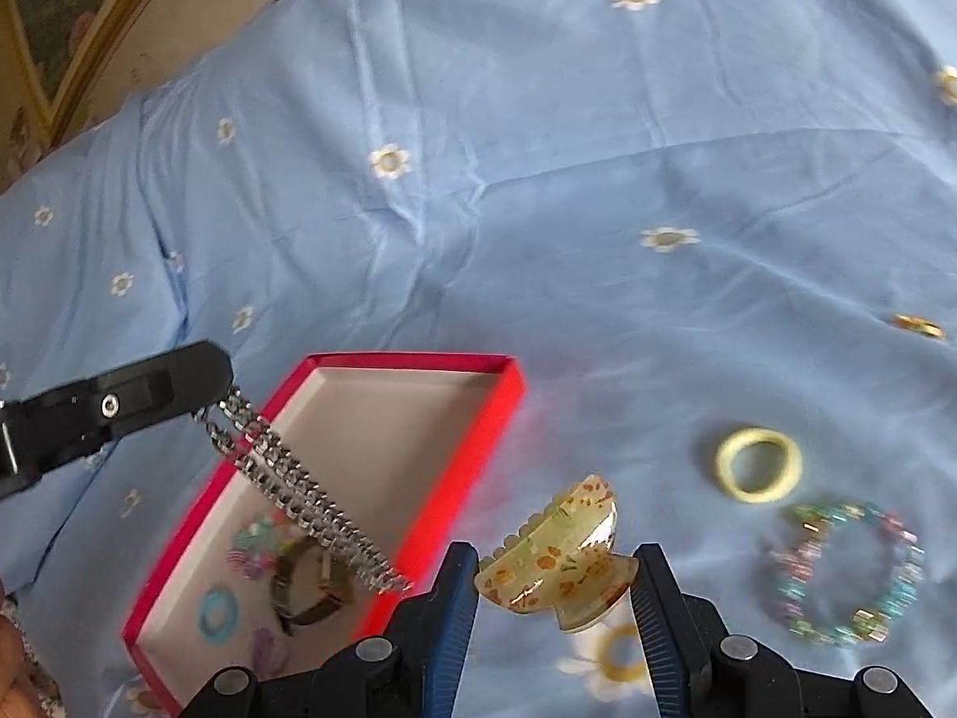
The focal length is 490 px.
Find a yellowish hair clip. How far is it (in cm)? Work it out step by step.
Position in the image: (560, 564)
Endpoints: (514, 612), (616, 523)
Size in pixels = sqrt((616 - 514)**2 + (612 - 523)**2) = 135 px
Physical size ~ 3.4 cm
Distance from the camera = focal length * physical size / size in pixels = 490 * 3.4 / 135 = 12.3 cm
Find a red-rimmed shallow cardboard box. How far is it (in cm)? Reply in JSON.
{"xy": [396, 433], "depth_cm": 31.8}
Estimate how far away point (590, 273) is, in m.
0.36
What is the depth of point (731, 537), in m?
0.20
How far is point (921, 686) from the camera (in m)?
0.12
